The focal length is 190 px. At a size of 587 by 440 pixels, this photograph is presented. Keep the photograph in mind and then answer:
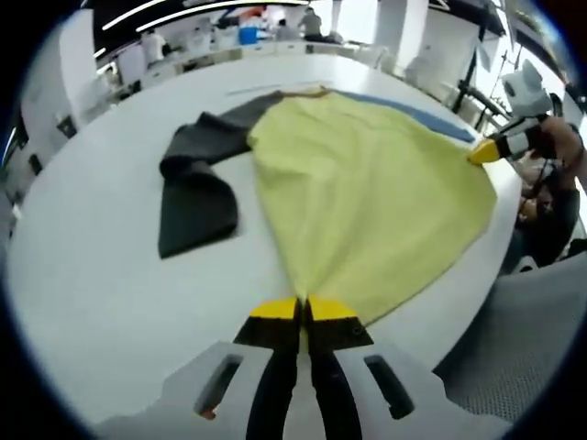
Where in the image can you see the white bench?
(110,275)

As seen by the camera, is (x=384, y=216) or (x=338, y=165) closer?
(x=384, y=216)

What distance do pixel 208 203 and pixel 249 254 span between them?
0.068m

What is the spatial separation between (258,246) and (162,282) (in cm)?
9.3

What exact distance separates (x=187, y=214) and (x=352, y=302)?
163mm

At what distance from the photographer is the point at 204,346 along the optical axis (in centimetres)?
10.3

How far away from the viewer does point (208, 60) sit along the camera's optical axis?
9.520 ft

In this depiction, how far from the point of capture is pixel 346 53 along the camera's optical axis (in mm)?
2106

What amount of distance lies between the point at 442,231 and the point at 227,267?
20.7 centimetres

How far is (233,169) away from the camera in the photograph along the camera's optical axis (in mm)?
210

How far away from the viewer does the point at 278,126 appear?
261 millimetres

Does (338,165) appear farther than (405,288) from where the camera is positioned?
Yes

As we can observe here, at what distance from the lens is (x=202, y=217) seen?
0.164 m

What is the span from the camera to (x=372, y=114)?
1.033 ft

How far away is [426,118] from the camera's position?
365mm

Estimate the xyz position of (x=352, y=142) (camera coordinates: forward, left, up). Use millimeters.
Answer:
(248, -71, 100)

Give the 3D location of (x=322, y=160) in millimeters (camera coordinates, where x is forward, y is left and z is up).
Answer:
(213, -24, 61)

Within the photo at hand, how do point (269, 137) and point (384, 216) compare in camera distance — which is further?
point (269, 137)
